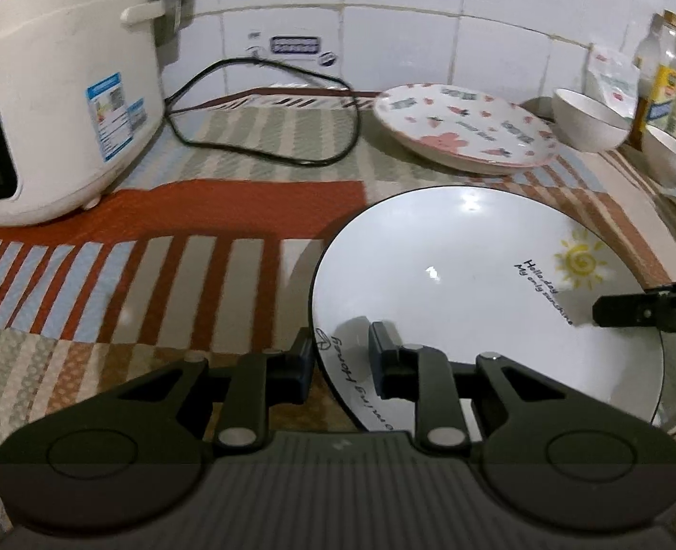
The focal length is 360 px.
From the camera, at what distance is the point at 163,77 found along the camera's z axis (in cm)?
38.4

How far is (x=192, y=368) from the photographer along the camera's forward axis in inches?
3.65

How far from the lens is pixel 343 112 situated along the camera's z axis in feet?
1.244

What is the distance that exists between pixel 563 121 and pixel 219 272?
425 millimetres

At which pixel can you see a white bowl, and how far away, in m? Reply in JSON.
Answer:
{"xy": [589, 120], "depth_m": 0.313}

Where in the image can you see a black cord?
[311,162]

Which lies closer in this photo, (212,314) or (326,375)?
(326,375)

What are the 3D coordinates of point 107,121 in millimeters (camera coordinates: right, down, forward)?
(-189, -122, 226)

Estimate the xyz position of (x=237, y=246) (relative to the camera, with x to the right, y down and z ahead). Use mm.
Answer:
(-68, -19, 234)

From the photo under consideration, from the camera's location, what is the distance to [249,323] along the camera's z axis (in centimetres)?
19.5

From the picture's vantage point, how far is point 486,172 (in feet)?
0.927

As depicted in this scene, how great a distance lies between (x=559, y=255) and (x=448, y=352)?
0.107 m

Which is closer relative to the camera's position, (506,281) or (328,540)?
(328,540)

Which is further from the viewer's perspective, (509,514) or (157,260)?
(157,260)

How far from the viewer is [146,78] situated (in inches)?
10.88

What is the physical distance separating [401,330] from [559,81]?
0.488 meters

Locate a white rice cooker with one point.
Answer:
(49, 94)

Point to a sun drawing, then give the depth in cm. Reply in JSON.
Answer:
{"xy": [581, 260], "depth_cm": 19.4}

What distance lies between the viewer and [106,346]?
0.175 metres

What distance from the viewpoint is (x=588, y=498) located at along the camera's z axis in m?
0.039

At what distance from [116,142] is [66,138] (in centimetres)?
5.4

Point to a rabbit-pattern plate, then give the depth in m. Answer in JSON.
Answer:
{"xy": [465, 125], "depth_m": 0.362}
